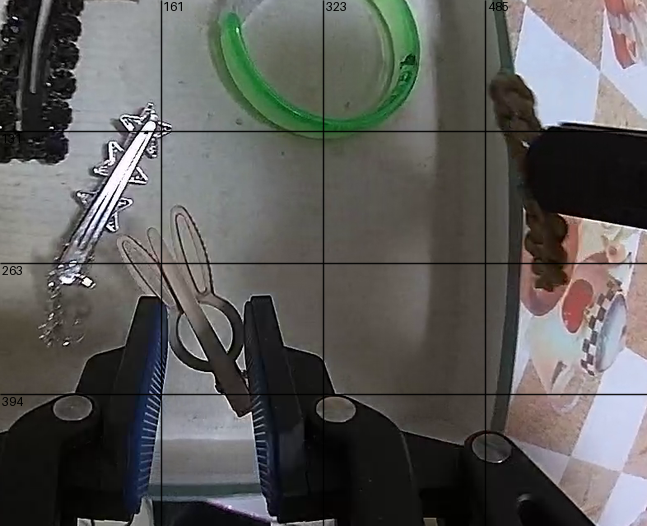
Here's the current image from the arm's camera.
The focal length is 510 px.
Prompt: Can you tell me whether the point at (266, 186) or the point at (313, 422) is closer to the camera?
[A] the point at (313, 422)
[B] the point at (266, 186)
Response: [A]

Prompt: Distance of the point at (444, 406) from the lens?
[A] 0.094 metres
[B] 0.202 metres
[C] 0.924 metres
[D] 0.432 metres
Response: [B]

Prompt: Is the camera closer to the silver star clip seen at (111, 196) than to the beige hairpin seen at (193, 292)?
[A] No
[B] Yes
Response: [A]

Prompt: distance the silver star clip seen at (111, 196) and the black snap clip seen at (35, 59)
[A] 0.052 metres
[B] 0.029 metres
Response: [A]

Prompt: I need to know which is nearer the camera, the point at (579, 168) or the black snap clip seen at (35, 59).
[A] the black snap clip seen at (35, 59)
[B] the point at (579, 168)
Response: [B]

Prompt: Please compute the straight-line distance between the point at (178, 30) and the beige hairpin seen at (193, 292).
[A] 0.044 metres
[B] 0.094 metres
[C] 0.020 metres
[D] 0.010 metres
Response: [B]

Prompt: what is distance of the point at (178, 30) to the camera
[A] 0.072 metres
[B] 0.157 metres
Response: [B]

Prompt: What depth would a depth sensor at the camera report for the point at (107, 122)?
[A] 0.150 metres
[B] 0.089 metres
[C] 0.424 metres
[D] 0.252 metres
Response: [A]

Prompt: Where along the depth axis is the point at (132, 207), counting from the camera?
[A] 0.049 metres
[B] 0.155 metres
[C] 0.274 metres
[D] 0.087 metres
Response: [B]

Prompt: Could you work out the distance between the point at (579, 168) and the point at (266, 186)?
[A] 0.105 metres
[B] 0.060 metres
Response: [A]

